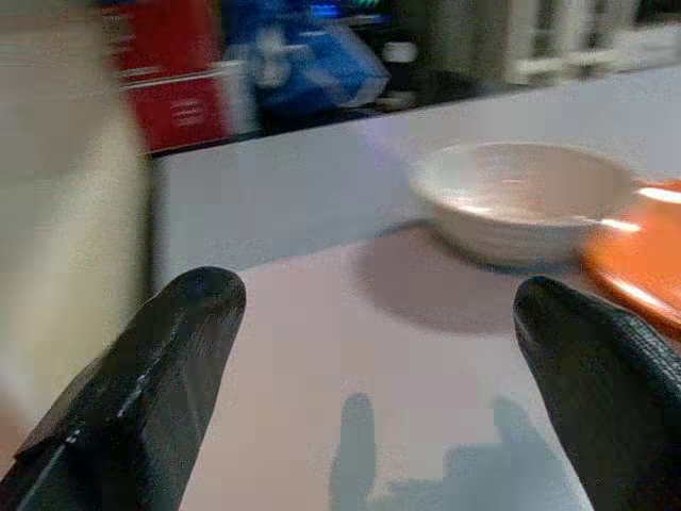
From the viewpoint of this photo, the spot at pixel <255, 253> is 0.379 m away.
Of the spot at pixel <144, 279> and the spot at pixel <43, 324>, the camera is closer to the spot at pixel <43, 324>.
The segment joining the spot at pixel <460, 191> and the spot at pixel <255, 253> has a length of 0.189 m.
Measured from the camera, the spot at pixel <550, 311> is 0.088 m away.
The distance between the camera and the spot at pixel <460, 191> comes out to 0.389 m.
